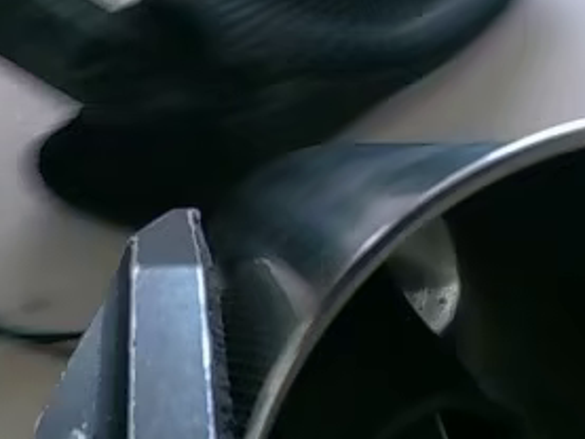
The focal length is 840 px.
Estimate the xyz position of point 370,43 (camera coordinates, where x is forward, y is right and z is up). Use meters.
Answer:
(0.228, 0.021, 0.047)

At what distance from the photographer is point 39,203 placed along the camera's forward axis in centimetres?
22.8

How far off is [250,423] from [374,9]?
7.81 inches

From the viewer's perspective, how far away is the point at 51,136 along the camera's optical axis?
22.5cm

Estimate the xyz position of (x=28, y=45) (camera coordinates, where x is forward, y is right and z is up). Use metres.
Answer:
(0.195, -0.063, 0.042)

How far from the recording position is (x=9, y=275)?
0.21 meters

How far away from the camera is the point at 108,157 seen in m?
0.22

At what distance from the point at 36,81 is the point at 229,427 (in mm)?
160

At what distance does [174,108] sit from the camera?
210 millimetres

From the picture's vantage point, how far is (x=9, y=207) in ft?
0.75

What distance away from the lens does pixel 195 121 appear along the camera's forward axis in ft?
0.69

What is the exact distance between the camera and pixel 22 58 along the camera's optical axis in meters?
0.20

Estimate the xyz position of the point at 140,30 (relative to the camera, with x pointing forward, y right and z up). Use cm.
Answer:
(20.0, -3.7, 4.6)

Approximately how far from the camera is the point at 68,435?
0.206 feet
